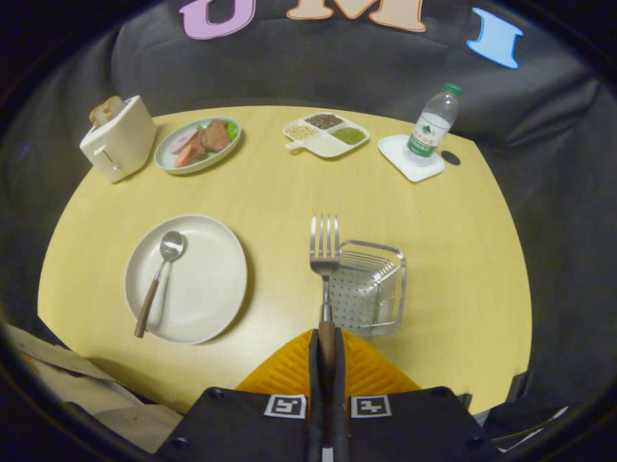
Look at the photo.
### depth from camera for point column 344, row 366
The depth is 91 mm.

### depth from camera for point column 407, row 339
The depth is 281 mm.

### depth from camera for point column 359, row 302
The depth is 298 mm.

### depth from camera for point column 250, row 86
The depth is 550 mm.

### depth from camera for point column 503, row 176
The depth is 531 mm.

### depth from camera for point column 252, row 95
The depth is 584 mm.

